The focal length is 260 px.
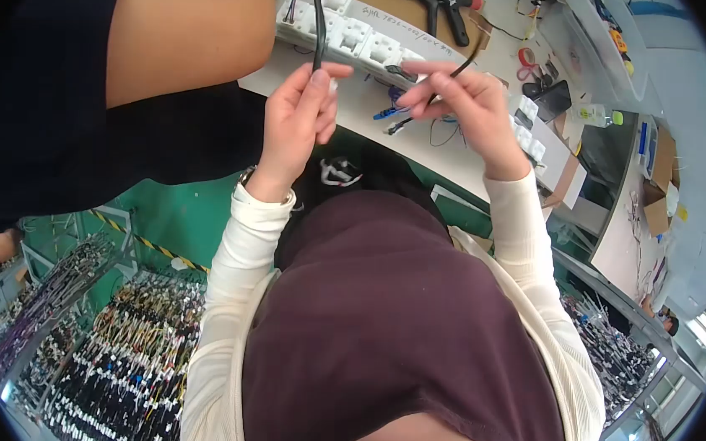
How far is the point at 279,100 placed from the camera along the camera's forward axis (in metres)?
0.212

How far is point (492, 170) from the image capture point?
0.248 metres

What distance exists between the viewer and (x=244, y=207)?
9.99 inches

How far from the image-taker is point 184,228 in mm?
1406

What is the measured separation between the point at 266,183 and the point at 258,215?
0.040 metres

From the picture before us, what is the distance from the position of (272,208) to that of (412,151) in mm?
317

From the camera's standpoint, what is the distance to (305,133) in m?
0.213

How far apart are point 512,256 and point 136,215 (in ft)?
6.842

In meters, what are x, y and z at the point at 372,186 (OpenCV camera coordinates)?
(0.044, -0.075, 0.566)

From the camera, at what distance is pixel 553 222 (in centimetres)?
179.9

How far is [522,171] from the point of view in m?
0.222

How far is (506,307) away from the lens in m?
0.195

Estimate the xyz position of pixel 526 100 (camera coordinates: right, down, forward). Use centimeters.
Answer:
(29.9, -20.7, 33.5)

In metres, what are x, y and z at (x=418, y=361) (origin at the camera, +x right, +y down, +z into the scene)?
(0.049, 0.106, 0.168)

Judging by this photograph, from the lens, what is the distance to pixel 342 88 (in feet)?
1.380
